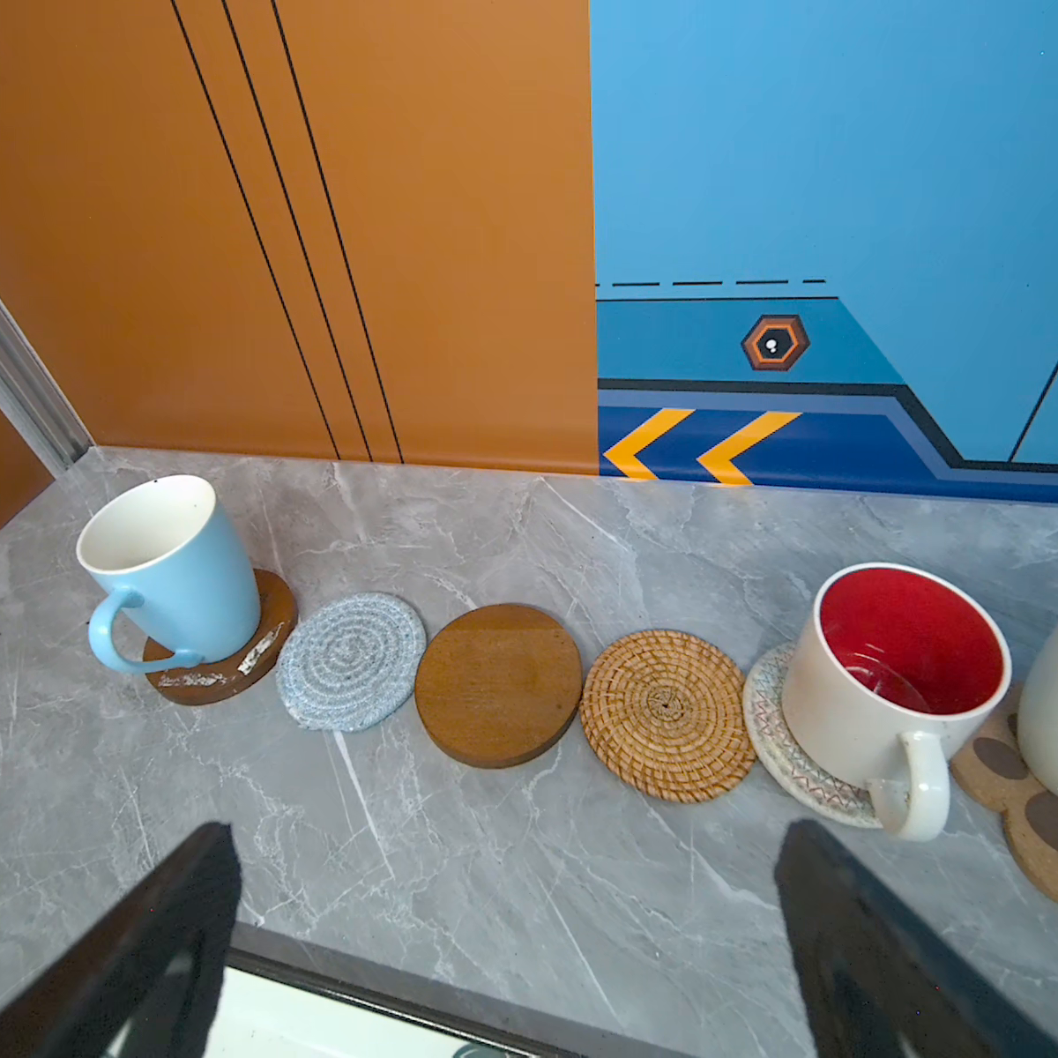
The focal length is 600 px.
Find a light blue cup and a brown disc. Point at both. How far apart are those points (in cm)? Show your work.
Light blue cup: at (211, 619), depth ~ 38.6 cm
Brown disc: at (498, 681), depth ~ 38.6 cm
Gap across the image ~ 19.0 cm
Depth gap = 38.6 - 38.6 = 0.0 cm
Distance = sqrt(gap across the image**2 + depth gap**2) = sqrt(19.0**2 + 0.0**2) = 19.0 cm
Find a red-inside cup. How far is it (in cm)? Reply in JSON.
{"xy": [910, 637], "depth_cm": 32.9}
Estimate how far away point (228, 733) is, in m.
0.394
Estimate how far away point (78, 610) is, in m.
0.491
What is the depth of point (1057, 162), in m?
0.346
